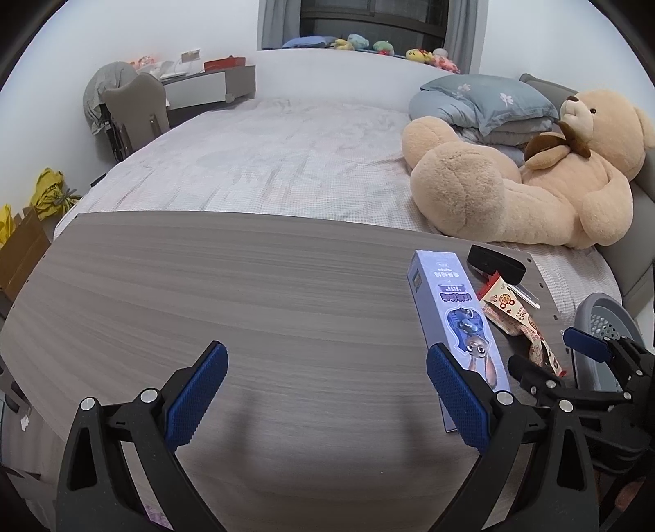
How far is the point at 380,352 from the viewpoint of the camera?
18.1 centimetres

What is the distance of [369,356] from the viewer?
17.8 cm

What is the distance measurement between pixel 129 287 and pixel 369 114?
4.517ft

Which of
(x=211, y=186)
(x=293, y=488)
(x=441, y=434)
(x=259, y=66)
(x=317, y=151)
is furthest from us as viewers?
(x=259, y=66)

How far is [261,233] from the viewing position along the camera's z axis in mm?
263

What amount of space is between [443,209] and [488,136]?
0.844m

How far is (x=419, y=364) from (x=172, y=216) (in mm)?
328

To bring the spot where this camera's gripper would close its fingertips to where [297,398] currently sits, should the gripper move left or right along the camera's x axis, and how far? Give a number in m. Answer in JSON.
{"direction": "left", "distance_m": 0.020}

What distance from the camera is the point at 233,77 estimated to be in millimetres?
1020

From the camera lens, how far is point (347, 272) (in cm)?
23.3

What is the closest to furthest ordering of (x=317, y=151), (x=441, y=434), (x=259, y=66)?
(x=441, y=434)
(x=317, y=151)
(x=259, y=66)

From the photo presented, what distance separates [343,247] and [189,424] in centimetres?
21.5

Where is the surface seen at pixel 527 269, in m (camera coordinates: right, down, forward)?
(0.269, -0.007, 0.260)

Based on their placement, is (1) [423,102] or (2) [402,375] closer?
(2) [402,375]

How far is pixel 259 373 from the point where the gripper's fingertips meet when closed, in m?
0.068

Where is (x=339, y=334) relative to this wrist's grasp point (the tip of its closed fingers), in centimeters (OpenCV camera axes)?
(0.9, 1.2, 5.9)

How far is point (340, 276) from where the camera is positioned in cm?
23.0

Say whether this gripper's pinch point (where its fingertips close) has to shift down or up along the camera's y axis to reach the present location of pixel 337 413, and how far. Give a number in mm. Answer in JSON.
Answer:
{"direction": "down", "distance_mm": 57}

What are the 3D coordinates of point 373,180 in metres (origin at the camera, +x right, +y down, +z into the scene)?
(0.111, -0.231, 0.580)

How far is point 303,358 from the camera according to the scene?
174 mm

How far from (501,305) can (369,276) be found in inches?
5.21

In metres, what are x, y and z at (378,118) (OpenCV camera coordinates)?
(0.259, -0.807, 1.108)

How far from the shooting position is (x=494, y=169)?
0.320m

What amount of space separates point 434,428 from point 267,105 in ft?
5.115

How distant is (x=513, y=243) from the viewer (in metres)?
0.469

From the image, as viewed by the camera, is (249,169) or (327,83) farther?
(327,83)

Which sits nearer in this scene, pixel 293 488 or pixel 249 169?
pixel 293 488
